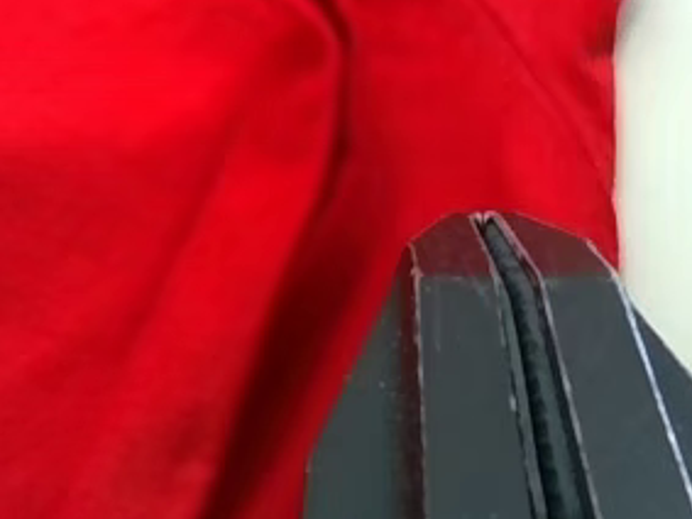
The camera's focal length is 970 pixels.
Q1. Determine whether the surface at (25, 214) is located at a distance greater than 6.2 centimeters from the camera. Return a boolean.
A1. True

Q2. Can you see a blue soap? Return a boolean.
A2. False

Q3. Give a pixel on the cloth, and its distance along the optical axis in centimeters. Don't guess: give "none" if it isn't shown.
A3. (86, 187), 14.6 centimeters

